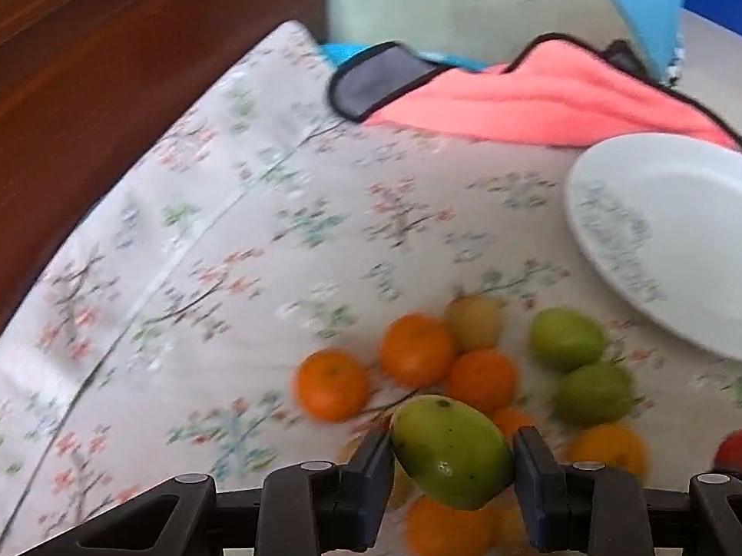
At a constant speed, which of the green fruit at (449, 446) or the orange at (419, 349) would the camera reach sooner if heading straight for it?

The green fruit

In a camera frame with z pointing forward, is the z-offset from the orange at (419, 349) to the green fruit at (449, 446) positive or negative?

Negative

